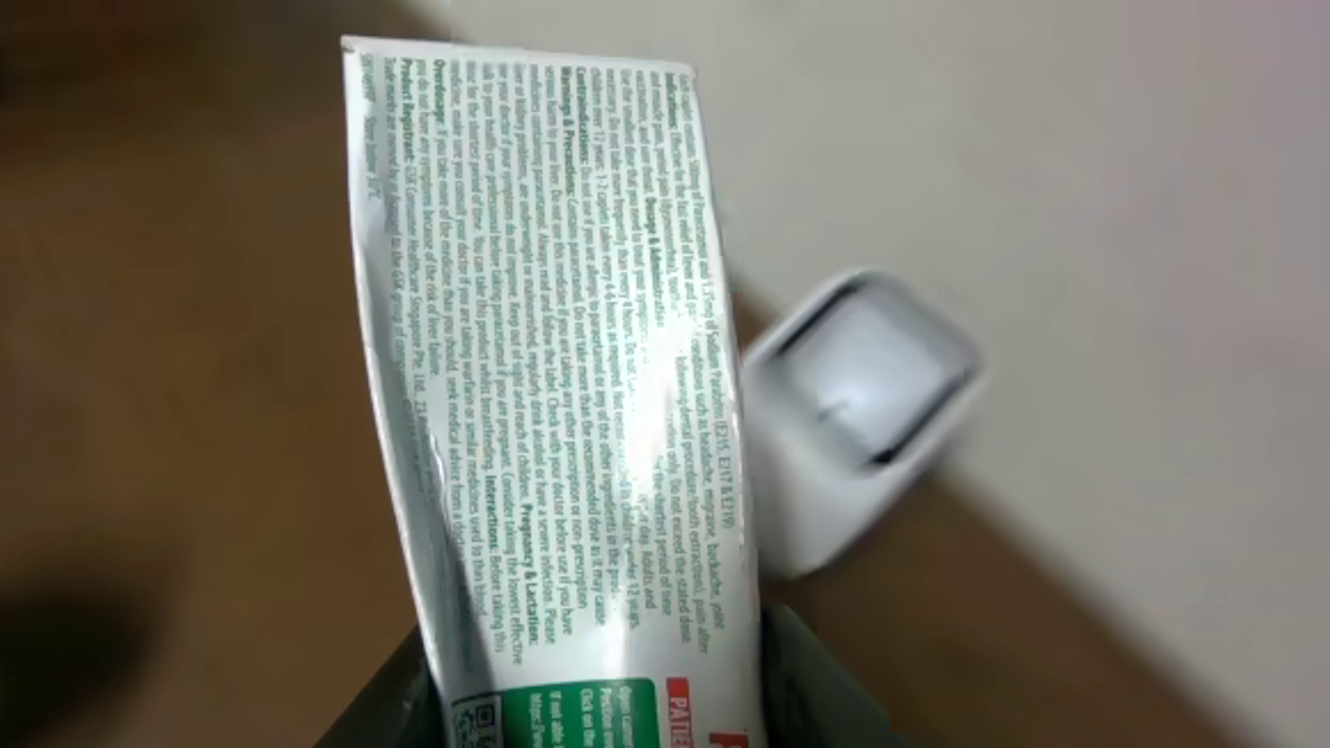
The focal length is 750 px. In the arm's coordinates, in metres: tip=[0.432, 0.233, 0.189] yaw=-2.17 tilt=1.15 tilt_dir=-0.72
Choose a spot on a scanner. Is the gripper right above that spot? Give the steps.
Scanner: at (859, 412)
Where the gripper would land: (589, 681)
Error right in the image ≈ 0.147 m
Error up in the image ≈ 0.169 m
Image right, in the arm's axes = (cos(yaw), sin(yaw)) = (cos(-2.17), sin(-2.17)) = (-0.564, -0.826)
Image up, in the arm's axes = (-sin(yaw), cos(yaw)) = (0.826, -0.564)
Move = error right × image right + error up × image up = 0.147 × (-0.564, -0.826) + 0.169 × (0.826, -0.564) = (0.057, -0.217) m
New position = tip + move = (0.432, 0.233) + (0.057, -0.217) = (0.489, 0.016) m
Distance to move = √(0.057² + (-0.217)²) = 0.224 m
Lined up (within 0.02 m)? 0.224 ≥ 0.02, so no
